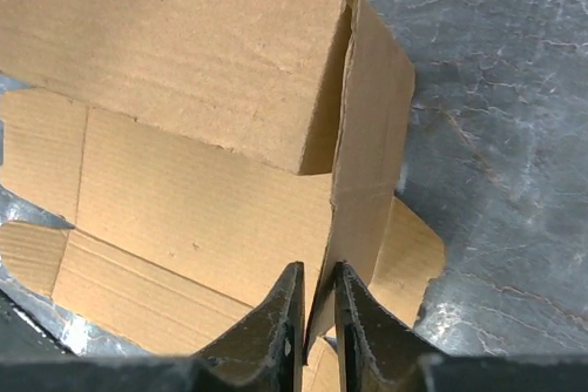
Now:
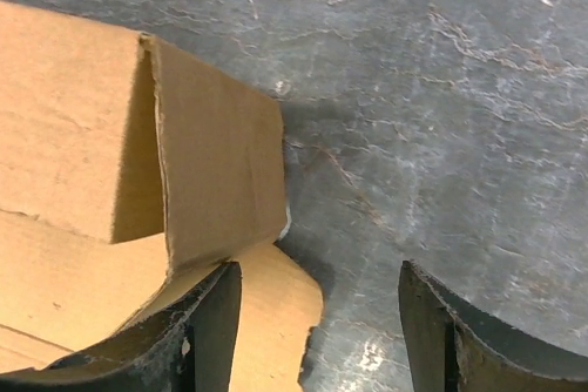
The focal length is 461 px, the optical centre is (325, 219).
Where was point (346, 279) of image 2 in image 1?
[459, 233]
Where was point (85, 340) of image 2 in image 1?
[217, 278]
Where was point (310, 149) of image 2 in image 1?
[431, 111]
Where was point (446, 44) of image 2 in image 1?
[574, 7]
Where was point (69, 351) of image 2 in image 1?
[205, 288]
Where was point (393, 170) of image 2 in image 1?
[511, 131]
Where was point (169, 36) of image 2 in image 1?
hidden
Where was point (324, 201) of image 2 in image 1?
[442, 159]
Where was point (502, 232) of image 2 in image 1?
out of view
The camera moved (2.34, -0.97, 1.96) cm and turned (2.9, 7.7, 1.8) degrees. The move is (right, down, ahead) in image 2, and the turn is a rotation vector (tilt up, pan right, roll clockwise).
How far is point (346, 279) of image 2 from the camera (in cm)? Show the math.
In image 1: (459, 233)
Lens distortion: small
With the camera's turn undone = (459, 233) rotated by (-2.9, -7.7, -1.8) degrees = (395, 253)
Parallax in x = 395 - 346 = 49 px
Pixels from centre = 395 - 325 = 70 px
Depth = (focal length * move right - pixels from centre * move ahead) / parallax = (461 * 2.34 - 70 * 1.96) / 49 = (1078.74 - 137.2) / 49 = 941.54 / 49 = 19.2 cm
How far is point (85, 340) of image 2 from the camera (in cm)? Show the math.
In image 1: (217, 278)
Lens distortion: small
With the camera's turn undone = (217, 278) rotated by (-2.9, -7.7, -1.8) degrees = (150, 309)
Parallax in x = 150 - 85 = 65 px
Pixels from centre = 150 - 325 = -175 px
Depth = (focal length * move right - pixels from centre * move ahead) / parallax = (461 * 2.34 - (-175) * 1.96) / 65 = (1078.74 - (-343)) / 65 = 1421.74 / 65 = 21.9 cm
